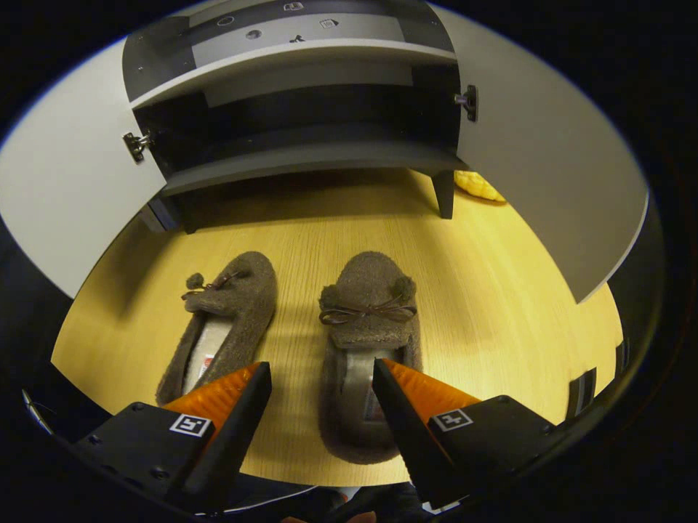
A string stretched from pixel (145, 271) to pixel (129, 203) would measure 17.3 centimeters.
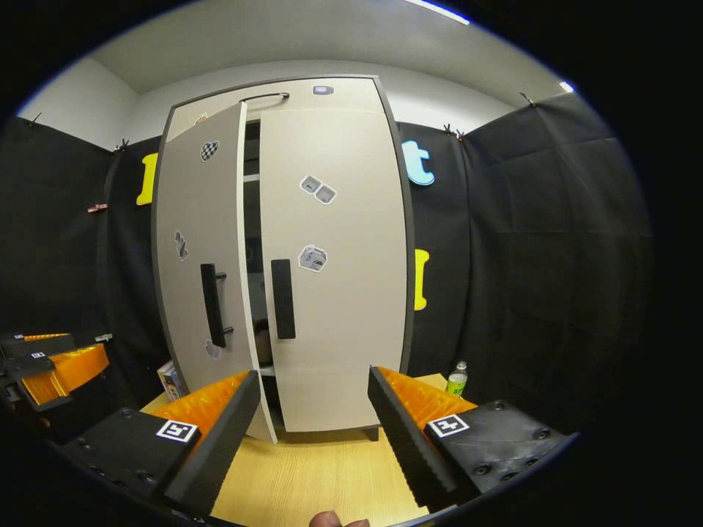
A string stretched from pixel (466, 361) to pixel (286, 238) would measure 128.0 centimeters.
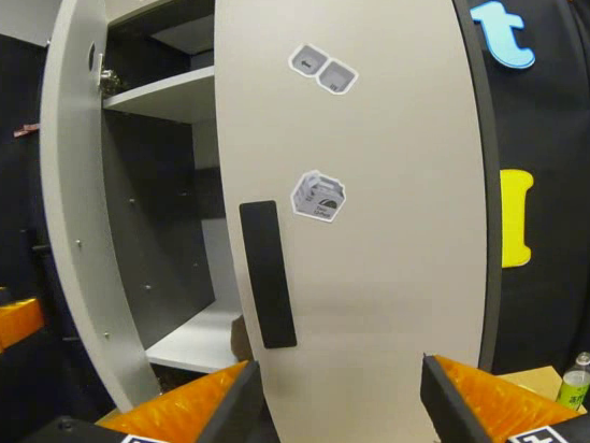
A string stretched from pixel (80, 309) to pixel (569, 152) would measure 126.4 centimeters.
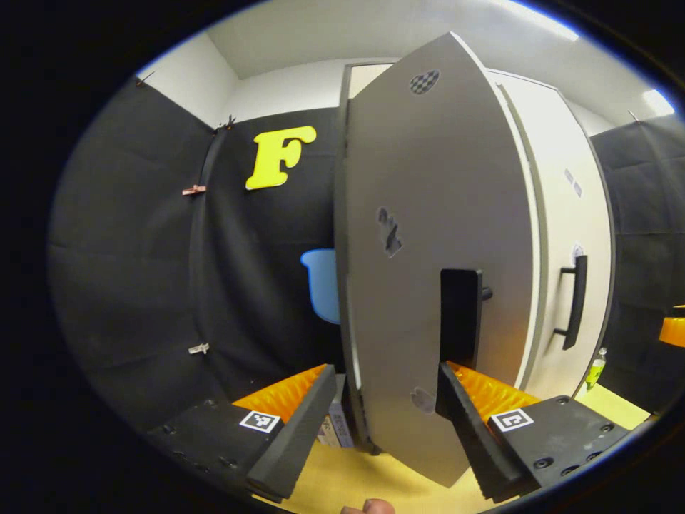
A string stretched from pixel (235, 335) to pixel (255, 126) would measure 106.5 centimeters.
